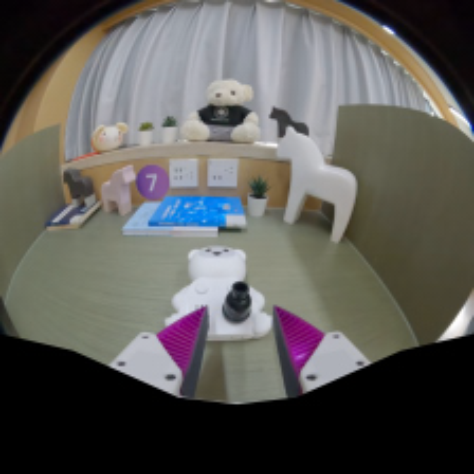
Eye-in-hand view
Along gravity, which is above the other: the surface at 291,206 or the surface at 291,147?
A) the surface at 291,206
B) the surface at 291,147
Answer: B)
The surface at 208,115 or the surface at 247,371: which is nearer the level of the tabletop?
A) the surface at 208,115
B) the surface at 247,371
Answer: B)
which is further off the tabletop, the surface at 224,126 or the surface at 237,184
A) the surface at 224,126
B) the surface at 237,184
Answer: A)
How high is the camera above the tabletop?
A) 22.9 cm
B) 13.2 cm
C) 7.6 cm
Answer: A)
